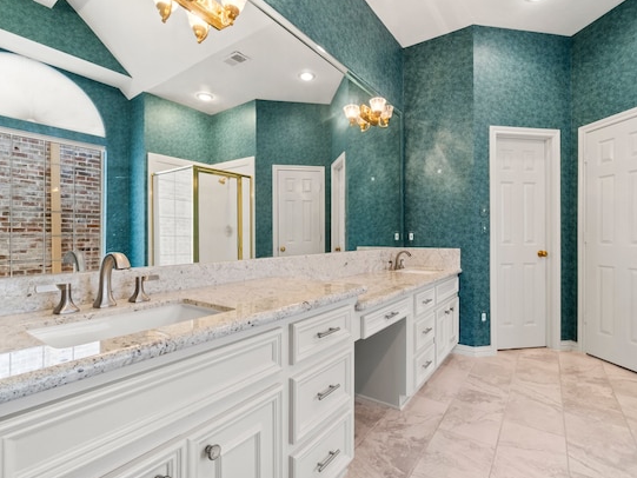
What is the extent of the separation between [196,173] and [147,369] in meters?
1.01

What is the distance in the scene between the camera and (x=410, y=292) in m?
2.09

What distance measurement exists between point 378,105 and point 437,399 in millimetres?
2280

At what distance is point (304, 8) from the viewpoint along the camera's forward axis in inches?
83.5

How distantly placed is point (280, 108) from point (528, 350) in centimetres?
310

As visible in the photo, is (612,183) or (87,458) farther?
(612,183)

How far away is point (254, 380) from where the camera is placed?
3.46 feet

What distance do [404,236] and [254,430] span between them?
105 inches

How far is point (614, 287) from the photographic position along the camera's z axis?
2.81 meters

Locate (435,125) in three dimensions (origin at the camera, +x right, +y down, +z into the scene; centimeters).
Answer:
(113, -110, 325)

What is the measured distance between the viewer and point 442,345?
2624 millimetres

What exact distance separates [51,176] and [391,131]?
273cm

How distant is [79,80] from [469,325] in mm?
3193

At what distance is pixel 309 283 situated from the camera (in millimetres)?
1699

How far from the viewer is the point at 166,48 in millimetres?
1444

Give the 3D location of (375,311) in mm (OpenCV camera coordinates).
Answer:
(289, 366, 1719)

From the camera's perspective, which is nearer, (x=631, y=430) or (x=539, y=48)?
(x=631, y=430)

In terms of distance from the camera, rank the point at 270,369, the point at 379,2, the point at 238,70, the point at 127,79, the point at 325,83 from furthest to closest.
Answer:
the point at 379,2, the point at 325,83, the point at 238,70, the point at 127,79, the point at 270,369

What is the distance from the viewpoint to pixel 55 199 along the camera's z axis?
3.85 ft

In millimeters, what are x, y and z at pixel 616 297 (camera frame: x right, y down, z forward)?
(2559, 500, 2792)

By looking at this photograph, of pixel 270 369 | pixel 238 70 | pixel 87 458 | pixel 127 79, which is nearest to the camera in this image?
pixel 87 458

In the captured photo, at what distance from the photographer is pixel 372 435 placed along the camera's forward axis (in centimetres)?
189

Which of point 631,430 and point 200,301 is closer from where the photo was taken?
point 200,301
